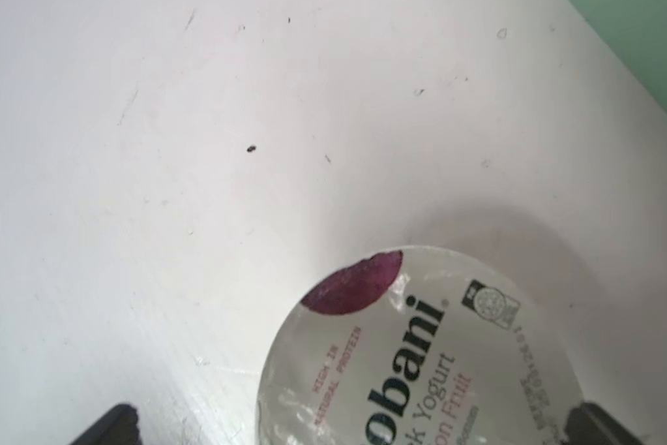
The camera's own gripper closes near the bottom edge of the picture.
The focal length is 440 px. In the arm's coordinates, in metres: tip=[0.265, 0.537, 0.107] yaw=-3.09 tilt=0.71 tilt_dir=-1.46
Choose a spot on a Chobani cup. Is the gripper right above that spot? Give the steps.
Chobani cup: pixel (421, 389)
Spot straight below the gripper: (357, 389)
Offset right in the picture ~ 0.019 m
Offset up in the picture ~ 0.000 m
Picture right, in the arm's axes = (cos(yaw), sin(yaw)) = (cos(-3.09), sin(-3.09)) = (-0.999, -0.052)
Picture up, in the arm's axes = (-sin(yaw), cos(yaw)) = (0.052, -0.999)
Move = offset right * picture right + offset up * picture up = 0.019 * (-0.999, -0.052) + 0.000 * (0.052, -0.999) = (-0.019, -0.001) m
New position = tip + move = (0.265, 0.537) + (-0.019, -0.001) = (0.246, 0.536) m
Distance to move = sqrt((-0.019)**2 + (-0.001)**2) = 0.019 m
Lined up (within 0.02 m)? 0.019 < 0.02, so yes
